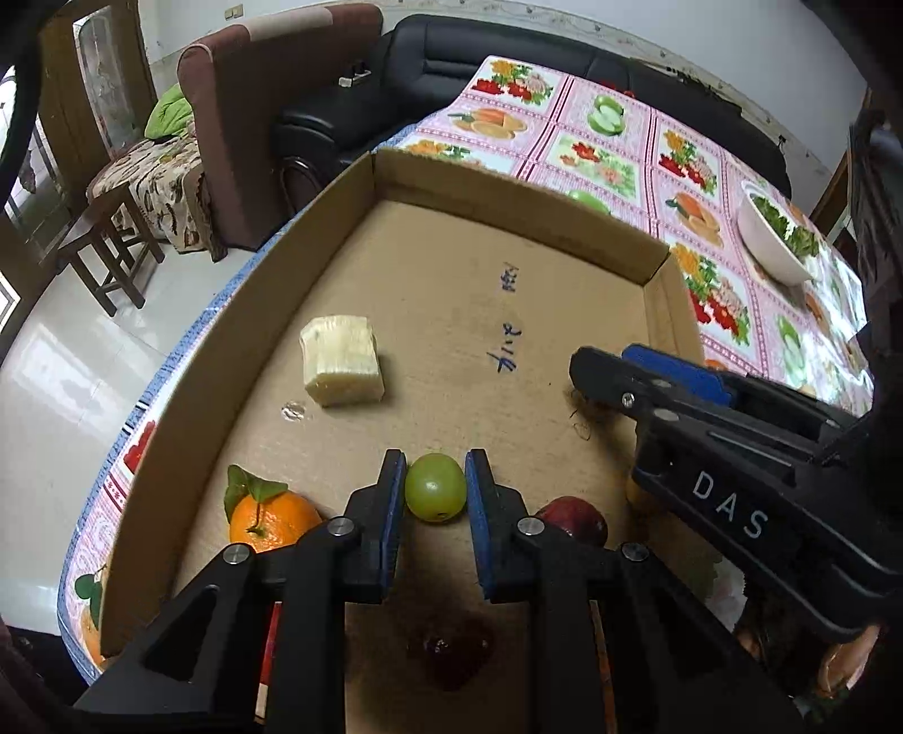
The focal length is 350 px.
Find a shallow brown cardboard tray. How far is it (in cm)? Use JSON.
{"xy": [409, 243], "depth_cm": 19.2}
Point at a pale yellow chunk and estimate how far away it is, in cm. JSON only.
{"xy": [343, 373], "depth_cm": 12.1}
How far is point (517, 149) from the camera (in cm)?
27.2
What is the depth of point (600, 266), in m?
0.20
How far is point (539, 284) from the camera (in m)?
0.19
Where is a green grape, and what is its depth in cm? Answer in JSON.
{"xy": [434, 485], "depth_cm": 11.1}
